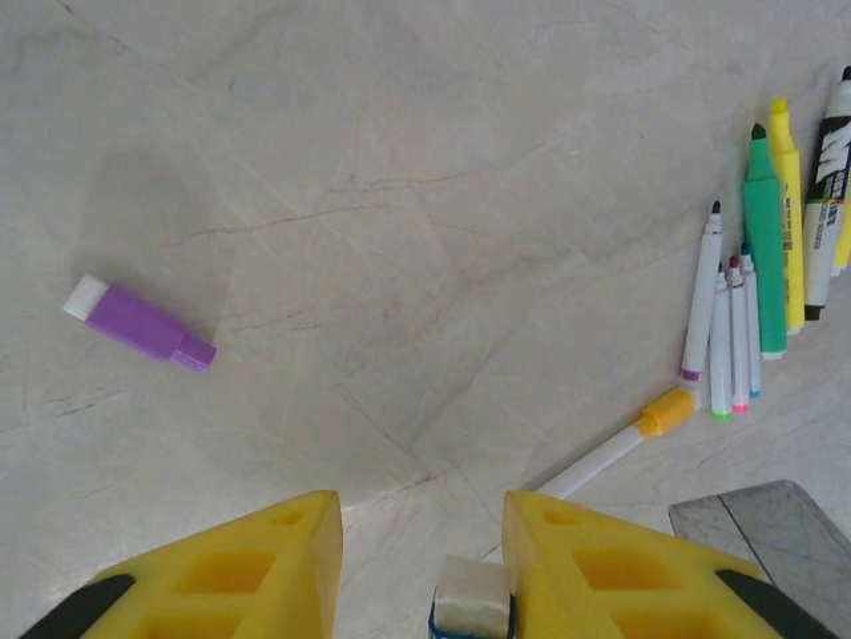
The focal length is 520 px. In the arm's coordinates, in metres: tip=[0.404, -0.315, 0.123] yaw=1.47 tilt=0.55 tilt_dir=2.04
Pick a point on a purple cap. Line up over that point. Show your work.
Purple cap: pixel (122, 316)
Going straight down, the gripper lands at: (288, 382)
Offset right in the picture: about -0.047 m
Offset up in the picture: about 0.028 m
Picture right, in the arm's axes = (cos(yaw), sin(yaw)) = (cos(1.47), sin(1.47)) = (0.101, 0.995)
Picture up, in the arm's axes = (-sin(yaw), cos(yaw)) = (-0.995, 0.101)
Move = offset right * picture right + offset up * picture up = -0.047 * (0.101, 0.995) + 0.028 * (-0.995, 0.101) = (-0.033, -0.044) m
Target = tip + move = (0.404, -0.315) + (-0.033, -0.044) = (0.371, -0.359) m
Distance to move = sqrt((-0.033)^2 + (-0.044)^2) = 0.055 m
Lined up to begin with (within 0.02 m)? 0.055 >= 0.02, so no
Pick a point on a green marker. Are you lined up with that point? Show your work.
Green marker: pixel (761, 189)
Going straight down, the gripper lands at: (288, 382)
Offset right in the picture: about 0.228 m
Offset up in the picture: about 0.069 m
Picture right, in the arm's axes = (cos(yaw), sin(yaw)) = (cos(1.47), sin(1.47)) = (0.101, 0.995)
Picture up, in the arm's axes = (-sin(yaw), cos(yaw)) = (-0.995, 0.101)
Move = offset right * picture right + offset up * picture up = 0.228 * (0.101, 0.995) + 0.069 * (-0.995, 0.101) = (-0.046, 0.234) m
Target = tip + move = (0.404, -0.315) + (-0.046, 0.234) = (0.358, -0.081) m
Distance to move = sqrt((-0.046)^2 + 0.234^2) = 0.238 m
Lined up (within 0.02 m)? 0.238 >= 0.02, so no
